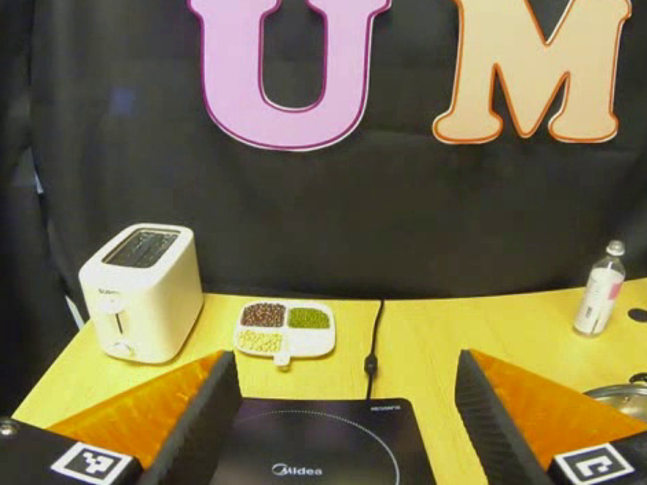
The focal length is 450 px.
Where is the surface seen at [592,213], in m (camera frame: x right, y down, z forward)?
(0.476, -0.038, 0.676)

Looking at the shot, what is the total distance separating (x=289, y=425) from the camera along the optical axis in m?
0.46

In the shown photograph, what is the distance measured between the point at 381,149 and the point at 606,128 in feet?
1.25

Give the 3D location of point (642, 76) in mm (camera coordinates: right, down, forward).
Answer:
(530, -284, 534)

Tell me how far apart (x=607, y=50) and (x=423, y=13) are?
0.31 metres

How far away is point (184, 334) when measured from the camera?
0.62 metres

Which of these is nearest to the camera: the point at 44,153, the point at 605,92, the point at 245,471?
the point at 245,471

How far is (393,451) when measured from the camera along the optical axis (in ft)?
1.38

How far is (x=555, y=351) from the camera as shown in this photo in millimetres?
617

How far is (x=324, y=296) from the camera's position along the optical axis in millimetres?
778

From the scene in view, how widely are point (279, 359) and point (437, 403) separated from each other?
224mm

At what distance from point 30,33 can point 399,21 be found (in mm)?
661

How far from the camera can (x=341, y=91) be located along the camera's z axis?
595 millimetres

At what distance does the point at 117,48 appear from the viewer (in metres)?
0.59

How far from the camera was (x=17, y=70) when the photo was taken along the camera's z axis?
0.60m

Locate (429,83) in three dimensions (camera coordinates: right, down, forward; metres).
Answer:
(0.153, -0.257, 0.578)

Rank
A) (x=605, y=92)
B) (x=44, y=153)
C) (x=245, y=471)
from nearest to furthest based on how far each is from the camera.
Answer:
(x=245, y=471) → (x=605, y=92) → (x=44, y=153)

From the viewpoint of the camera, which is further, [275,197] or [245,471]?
[275,197]

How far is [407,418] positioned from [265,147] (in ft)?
1.55

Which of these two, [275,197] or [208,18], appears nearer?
[208,18]

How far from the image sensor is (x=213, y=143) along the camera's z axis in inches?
25.73

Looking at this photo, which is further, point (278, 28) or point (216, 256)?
point (216, 256)

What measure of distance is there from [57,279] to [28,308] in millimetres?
108
